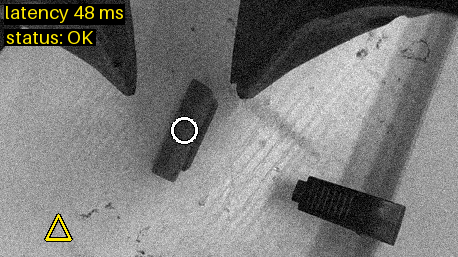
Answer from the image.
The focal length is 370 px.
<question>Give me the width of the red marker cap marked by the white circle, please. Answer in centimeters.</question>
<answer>About 1.5 cm, judging by the image.</answer>
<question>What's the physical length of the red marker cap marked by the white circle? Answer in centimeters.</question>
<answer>It's about 4.2 cm long.</answer>
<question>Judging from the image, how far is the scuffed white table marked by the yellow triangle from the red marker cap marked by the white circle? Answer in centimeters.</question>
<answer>Approximately 6.7 cm.</answer>
